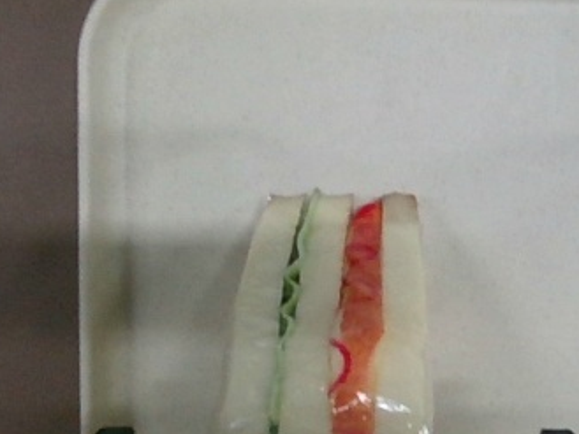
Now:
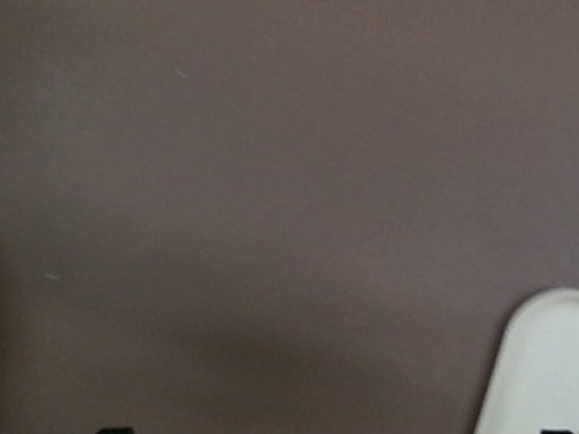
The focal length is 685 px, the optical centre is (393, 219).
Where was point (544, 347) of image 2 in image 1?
[165, 71]
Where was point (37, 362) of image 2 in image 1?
out of view
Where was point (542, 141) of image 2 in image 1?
out of view
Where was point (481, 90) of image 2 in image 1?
out of view
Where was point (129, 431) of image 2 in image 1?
on the gripper
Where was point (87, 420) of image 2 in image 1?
out of view
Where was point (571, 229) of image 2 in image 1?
out of view
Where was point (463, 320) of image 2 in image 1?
[19, 68]
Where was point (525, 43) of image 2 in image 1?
out of view
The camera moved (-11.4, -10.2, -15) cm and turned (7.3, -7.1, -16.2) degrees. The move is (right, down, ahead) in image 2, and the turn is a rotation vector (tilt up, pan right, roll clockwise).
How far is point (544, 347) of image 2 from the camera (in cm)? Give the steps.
Same point in image 1: (165, 71)
Lens distortion: small
Corrected for the turn = (165, 71) rotated by (-7.3, 7.1, 16.2) degrees = (294, 119)
Disparity in x = 294 - 544 = -250 px
Pixels from centre = 294 - 393 = -99 px
Depth = (focal length * move right - pixels from centre * move ahead) / disparity = (685 * (-11.4) - (-99) * (-15)) / (-250) = (-7809 - 1485) / (-250) = -9294 / (-250) = 37.2 cm
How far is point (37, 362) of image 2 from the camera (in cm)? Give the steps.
Same point in image 1: out of view, so can't triangulate
Estimated depth ~ 39.3 cm
